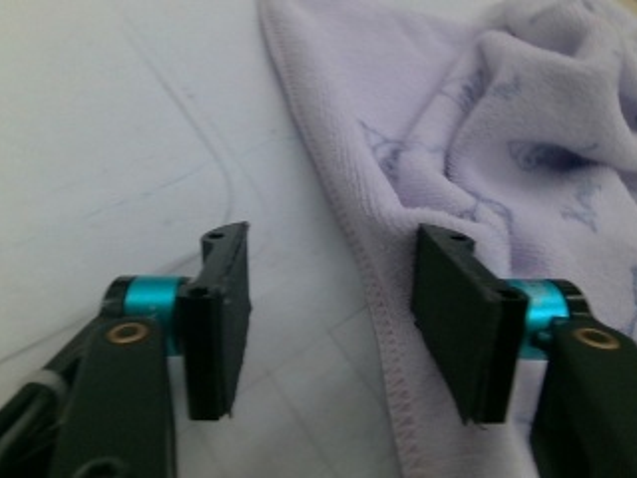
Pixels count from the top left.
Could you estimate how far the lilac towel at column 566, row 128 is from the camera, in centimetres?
Roughly 16.4 centimetres from the viewpoint.
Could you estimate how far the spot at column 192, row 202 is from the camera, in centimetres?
Roughly 12.1 centimetres from the viewpoint.
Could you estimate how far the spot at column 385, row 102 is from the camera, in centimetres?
Roughly 16.7 centimetres from the viewpoint.
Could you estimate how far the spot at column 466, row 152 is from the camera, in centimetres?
Roughly 15.5 centimetres from the viewpoint.
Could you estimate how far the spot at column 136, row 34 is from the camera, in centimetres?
Roughly 15.0 centimetres from the viewpoint.
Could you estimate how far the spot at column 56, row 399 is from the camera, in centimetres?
Roughly 6.0 centimetres from the viewpoint.
